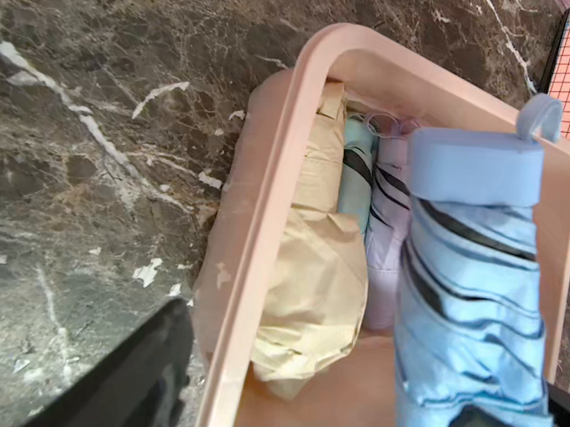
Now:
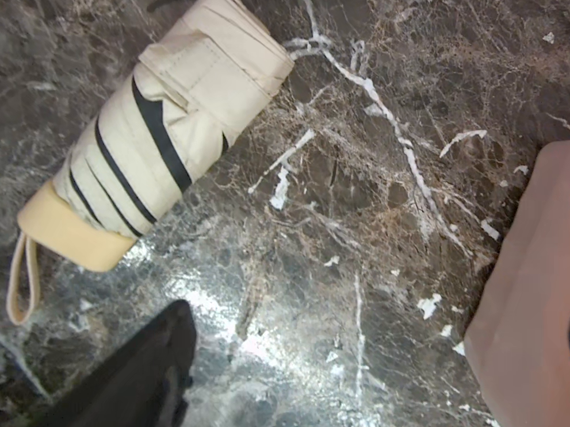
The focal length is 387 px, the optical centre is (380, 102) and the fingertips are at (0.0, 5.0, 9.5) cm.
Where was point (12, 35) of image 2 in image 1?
out of view
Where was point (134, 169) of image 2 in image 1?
out of view
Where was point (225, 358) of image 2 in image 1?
out of view
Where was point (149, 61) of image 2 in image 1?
out of view
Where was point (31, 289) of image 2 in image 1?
out of view
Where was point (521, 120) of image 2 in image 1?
[230, 66]
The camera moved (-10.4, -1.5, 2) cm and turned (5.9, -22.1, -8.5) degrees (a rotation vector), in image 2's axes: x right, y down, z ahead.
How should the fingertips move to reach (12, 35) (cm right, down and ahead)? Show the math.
In image 1: out of view, so can't triangulate
Estimated depth ≈ 22.0 cm
Right of the camera ≈ -21.0 cm
Down from the camera ≈ -3.6 cm
Offset = (right, down, depth) - fingertips = (-21.0, -3.6, 22.0) - (0.0, 5.0, 9.5) = (-21.0, -8.6, 12.5) cm
Between the fingers? no
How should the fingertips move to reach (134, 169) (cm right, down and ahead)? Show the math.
In image 1: out of view, so can't triangulate
Estimated depth ≈ 20.0 cm
Right of the camera ≈ -12.7 cm
Down from the camera ≈ 3.2 cm
Offset = (right, down, depth) - fingertips = (-12.7, 3.2, 20.0) - (0.0, 5.0, 9.5) = (-12.7, -1.8, 10.5) cm
Between the fingers? no
